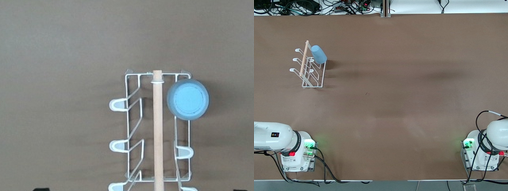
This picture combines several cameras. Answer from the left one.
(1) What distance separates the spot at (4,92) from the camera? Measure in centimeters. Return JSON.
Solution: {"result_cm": 67.8}
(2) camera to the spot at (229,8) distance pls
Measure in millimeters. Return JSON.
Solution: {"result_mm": 605}
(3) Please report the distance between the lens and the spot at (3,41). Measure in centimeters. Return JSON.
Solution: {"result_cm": 66.5}
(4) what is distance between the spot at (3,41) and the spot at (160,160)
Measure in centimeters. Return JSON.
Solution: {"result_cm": 41.7}
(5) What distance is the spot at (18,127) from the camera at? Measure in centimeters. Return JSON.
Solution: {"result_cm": 68.4}
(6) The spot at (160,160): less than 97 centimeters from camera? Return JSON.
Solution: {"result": true}
